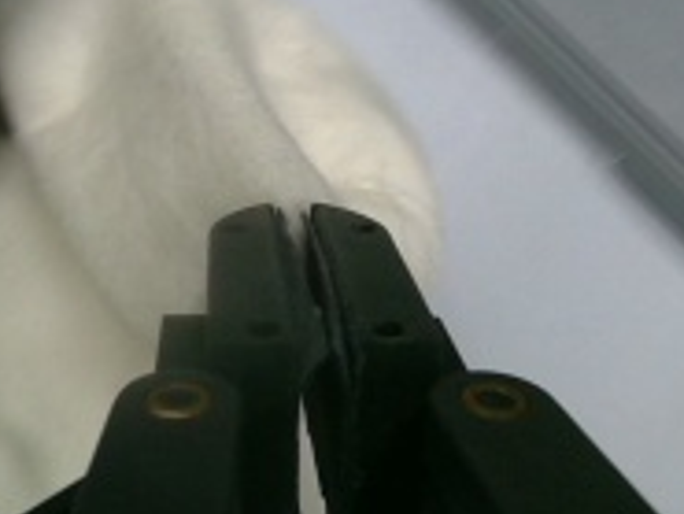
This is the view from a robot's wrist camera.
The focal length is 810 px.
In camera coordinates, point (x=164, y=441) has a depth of 6 centimetres.
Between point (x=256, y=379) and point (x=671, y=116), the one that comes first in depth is point (x=256, y=379).
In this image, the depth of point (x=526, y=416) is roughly 7 centimetres.
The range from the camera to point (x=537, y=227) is 18 centimetres.
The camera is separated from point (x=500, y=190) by 18 centimetres.
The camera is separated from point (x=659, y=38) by 21 centimetres.
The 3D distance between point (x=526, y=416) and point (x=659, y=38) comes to 17 centimetres.
